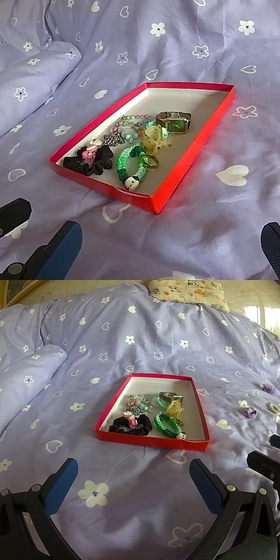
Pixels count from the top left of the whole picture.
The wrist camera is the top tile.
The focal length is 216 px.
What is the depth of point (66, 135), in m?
0.41
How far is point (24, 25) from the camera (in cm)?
62.6
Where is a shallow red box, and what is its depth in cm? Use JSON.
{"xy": [193, 148], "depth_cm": 26.2}
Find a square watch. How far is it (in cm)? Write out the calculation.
Location: (175, 123)
Edges: (155, 120), (190, 123)
Size in pixels = √((190 - 155)² + (123 - 120)²) = 35 px
Actual size ≈ 5.5 cm
Distance from the camera = focal length × actual size / size in pixels = 216 × 5.5 / 35 = 33.9 cm
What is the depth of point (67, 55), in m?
0.65
